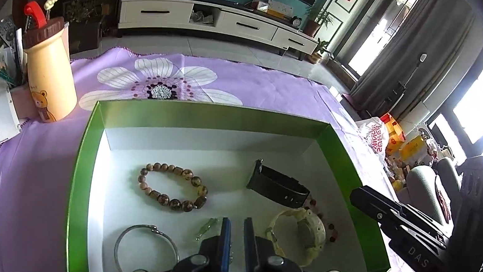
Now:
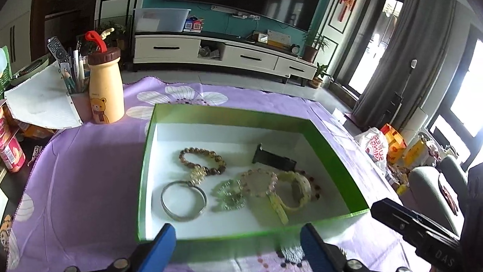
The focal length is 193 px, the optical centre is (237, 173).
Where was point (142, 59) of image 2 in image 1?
[128, 24]
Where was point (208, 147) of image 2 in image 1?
[182, 162]
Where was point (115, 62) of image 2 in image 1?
[53, 39]
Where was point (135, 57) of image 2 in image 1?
[120, 22]
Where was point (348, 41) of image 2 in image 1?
[353, 22]
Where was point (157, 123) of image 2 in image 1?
[106, 128]
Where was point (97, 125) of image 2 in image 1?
[43, 125]
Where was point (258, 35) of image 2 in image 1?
[258, 3]
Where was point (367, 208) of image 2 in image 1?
[388, 264]
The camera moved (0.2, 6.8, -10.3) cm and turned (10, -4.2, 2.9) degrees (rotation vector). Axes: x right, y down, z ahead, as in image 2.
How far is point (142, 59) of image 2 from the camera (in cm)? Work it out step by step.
Same point in image 1: (128, 24)
Lens distortion: too large to triangulate
Depth ≈ 134.9 cm
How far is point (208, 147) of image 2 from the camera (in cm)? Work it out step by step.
Same point in image 1: (182, 162)
Lens distortion: small
With the camera's turn undone = (182, 162) rotated by (-10, 4.2, -2.9) degrees = (197, 198)
Parallax in y = 198 − 147 = 51 px
Pixels from centre = 198 − 173 = 25 px
Depth = (focal length × move down − pixels from centre × move ahead) ÷ parallax = (193 × 6.8 − 25 × (-10.3)) ÷ 51 = (1312.4 − (-257.5)) ÷ 51 = 1569.9 ÷ 51 = 30.8 cm
